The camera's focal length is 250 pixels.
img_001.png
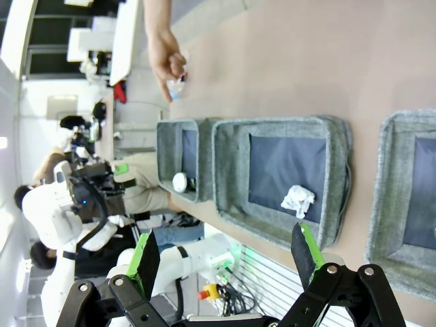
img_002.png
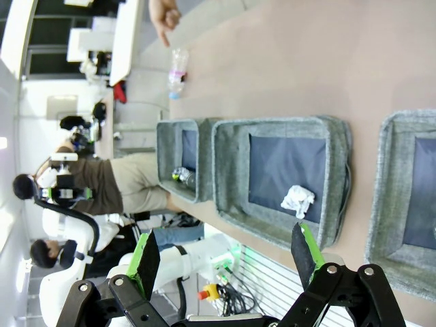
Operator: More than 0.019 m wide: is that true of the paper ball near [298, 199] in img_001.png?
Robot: yep
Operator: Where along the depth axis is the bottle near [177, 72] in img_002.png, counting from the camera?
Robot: about 0.785 m
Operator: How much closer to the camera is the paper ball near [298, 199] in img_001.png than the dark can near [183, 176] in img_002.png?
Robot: 0.349 m
